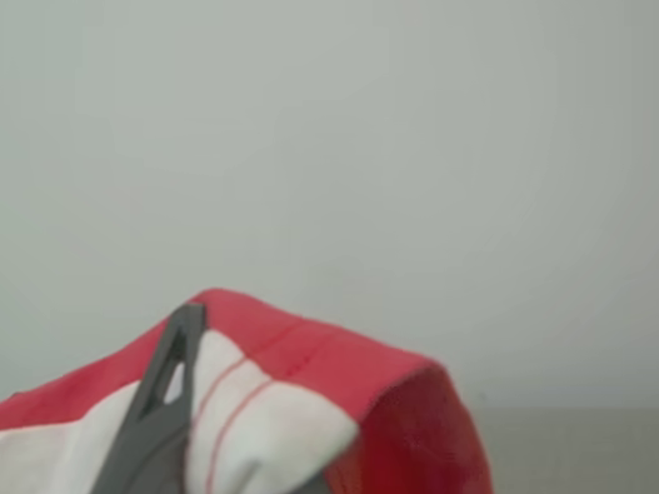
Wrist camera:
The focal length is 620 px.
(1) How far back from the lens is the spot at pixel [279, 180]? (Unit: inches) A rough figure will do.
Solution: 29 inches
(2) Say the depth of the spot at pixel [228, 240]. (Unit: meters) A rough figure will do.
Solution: 0.79 meters
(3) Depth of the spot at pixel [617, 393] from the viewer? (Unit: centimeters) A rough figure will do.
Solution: 66 centimeters
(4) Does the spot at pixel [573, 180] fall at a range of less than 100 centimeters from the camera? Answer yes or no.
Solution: Yes
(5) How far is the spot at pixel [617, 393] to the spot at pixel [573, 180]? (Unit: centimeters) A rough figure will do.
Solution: 22 centimeters
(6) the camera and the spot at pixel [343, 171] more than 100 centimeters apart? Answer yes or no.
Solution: No
